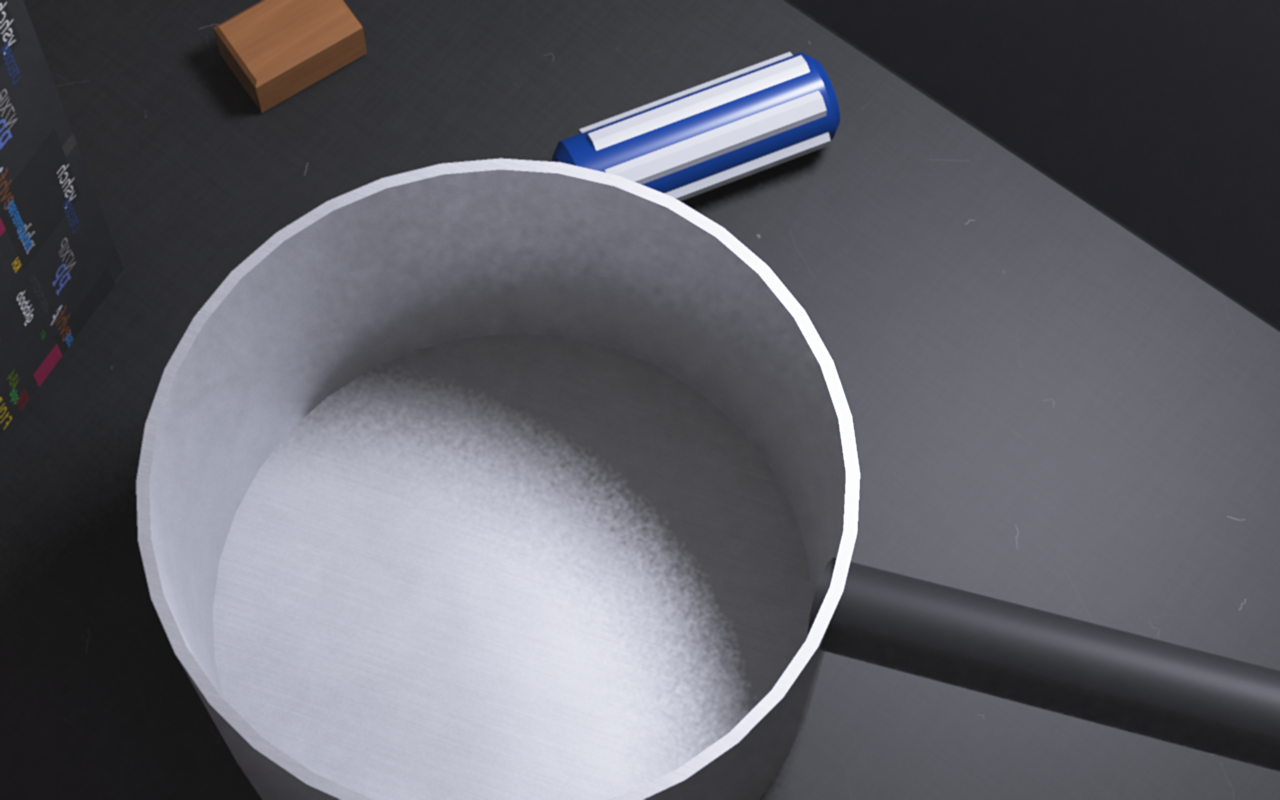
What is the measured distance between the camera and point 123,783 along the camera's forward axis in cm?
73.4

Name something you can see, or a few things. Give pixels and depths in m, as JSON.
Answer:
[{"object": "block", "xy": [288, 46], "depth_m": 0.802}, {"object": "pot", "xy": [558, 514], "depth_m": 0.760}]

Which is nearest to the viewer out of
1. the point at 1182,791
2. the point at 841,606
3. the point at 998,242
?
the point at 841,606

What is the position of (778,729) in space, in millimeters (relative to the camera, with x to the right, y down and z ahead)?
(33, 79, 677)

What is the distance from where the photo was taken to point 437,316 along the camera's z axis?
0.765 m

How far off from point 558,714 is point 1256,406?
0.210 meters

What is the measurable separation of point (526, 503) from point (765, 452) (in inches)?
2.59

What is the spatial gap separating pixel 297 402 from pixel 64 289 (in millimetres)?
70

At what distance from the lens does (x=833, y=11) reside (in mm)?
1234

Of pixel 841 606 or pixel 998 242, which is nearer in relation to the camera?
pixel 841 606

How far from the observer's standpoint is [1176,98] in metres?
1.106

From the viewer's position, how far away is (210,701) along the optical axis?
64.4 cm

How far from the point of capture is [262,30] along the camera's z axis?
2.639ft

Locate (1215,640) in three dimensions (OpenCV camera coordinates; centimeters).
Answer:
(15.2, 6.4, 75.0)

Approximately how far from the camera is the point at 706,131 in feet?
2.562

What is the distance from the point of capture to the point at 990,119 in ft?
3.990

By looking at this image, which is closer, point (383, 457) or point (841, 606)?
point (841, 606)

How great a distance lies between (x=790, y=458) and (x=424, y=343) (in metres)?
0.109
